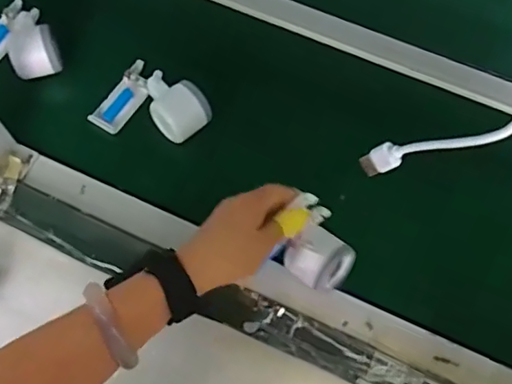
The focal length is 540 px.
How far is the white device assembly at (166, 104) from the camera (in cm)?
65.3
